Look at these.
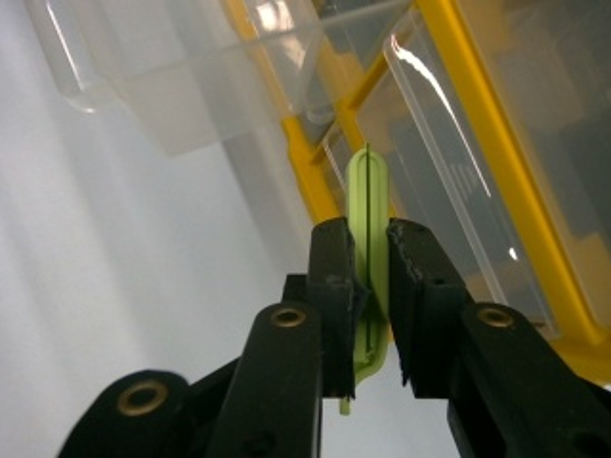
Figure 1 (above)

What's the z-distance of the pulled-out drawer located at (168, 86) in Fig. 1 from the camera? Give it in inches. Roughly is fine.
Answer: 5
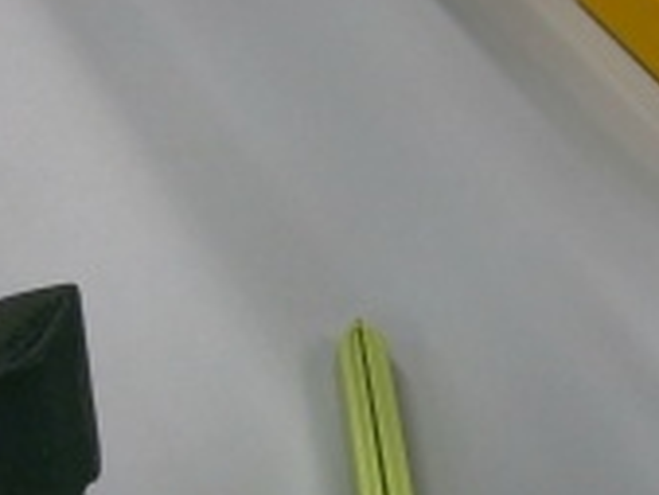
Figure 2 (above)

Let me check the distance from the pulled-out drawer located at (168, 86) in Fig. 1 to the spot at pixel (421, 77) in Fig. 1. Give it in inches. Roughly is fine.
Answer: 3
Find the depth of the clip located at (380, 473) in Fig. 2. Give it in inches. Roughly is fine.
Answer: 7
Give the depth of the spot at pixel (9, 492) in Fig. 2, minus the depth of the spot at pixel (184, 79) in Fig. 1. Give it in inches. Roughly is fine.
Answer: -2
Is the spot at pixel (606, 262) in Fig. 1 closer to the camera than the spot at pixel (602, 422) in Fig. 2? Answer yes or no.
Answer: yes
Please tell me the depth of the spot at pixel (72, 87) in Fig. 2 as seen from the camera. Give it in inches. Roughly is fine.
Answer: 9
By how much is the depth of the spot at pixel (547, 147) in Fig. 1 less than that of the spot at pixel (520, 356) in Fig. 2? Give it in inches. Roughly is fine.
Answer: 3
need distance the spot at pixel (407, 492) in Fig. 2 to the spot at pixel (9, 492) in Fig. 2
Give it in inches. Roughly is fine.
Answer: 4
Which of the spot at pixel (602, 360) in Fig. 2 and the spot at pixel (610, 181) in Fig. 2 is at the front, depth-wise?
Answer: spot at pixel (602, 360) in Fig. 2
